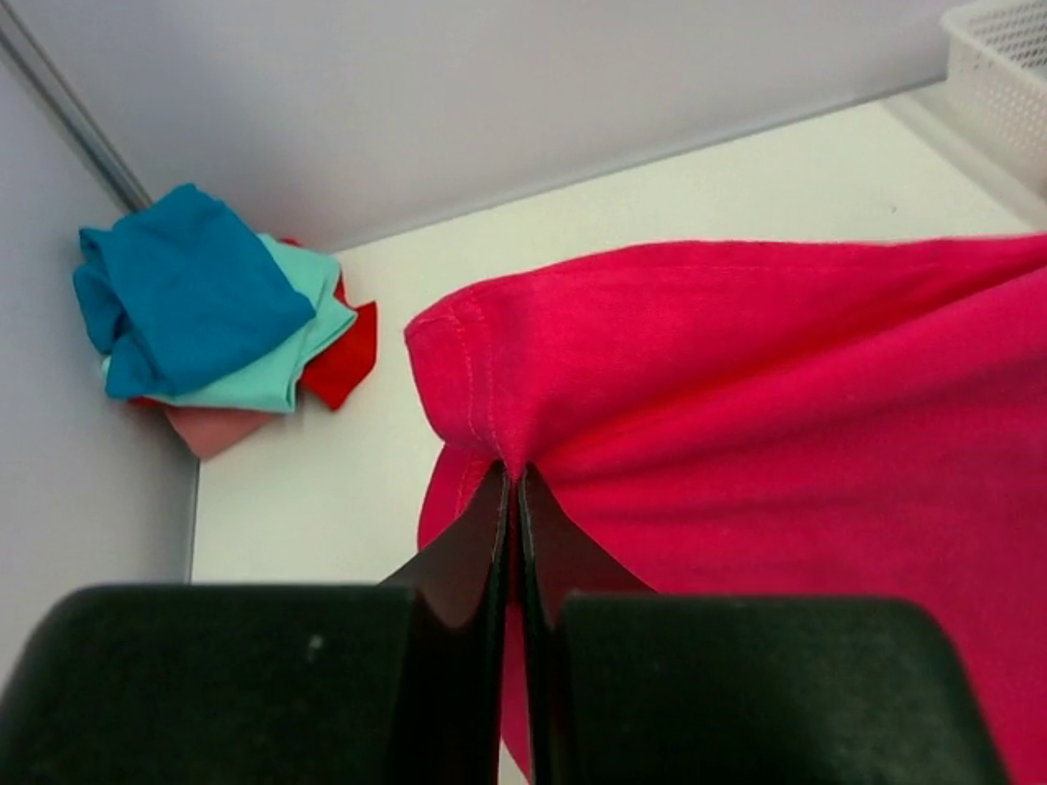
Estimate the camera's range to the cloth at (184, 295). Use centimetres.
60.3 centimetres
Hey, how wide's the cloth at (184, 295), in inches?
7.0 inches
